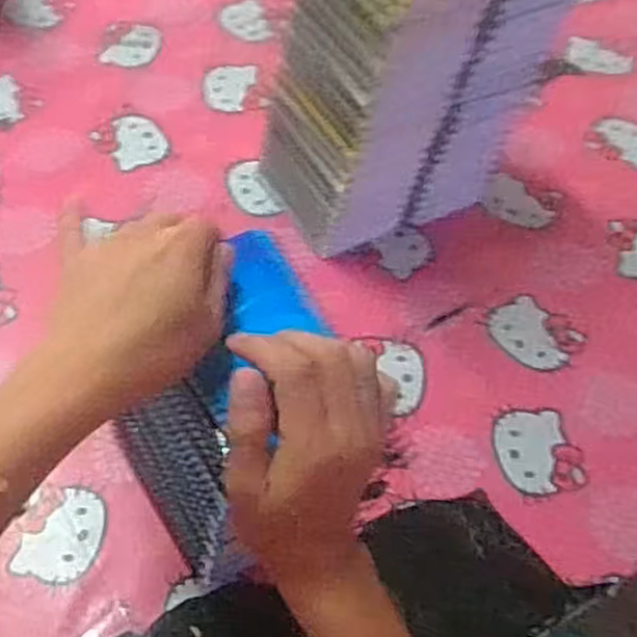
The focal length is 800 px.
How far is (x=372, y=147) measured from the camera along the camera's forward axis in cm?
72.6

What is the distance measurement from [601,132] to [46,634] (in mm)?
817

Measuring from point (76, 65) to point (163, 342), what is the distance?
26.98 inches

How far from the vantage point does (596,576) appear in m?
0.673

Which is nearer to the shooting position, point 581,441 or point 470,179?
point 581,441

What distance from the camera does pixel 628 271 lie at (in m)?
0.882

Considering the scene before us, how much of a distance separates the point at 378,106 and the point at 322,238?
0.156 m

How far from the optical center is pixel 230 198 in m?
0.855

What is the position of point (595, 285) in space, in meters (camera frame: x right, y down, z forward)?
(0.266, -0.028, 0.870)

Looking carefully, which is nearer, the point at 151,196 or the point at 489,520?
the point at 489,520

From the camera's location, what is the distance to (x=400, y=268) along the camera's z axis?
0.817 metres

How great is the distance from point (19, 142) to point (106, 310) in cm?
56.5

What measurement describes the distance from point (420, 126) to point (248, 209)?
199mm

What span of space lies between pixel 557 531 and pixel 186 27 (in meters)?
0.716

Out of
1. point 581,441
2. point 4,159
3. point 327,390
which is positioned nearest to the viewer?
point 327,390

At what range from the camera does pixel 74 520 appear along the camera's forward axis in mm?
612

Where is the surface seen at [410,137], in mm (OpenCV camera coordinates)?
(75, -156, 755)

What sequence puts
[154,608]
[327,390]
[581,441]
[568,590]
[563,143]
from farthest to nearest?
[563,143], [581,441], [568,590], [154,608], [327,390]

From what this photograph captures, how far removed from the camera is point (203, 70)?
3.177ft

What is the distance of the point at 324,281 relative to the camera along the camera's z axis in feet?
2.654

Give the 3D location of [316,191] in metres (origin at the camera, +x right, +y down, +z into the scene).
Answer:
(-0.007, -0.117, 0.787)

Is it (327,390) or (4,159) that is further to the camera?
(4,159)

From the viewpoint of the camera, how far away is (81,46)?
97.5 centimetres
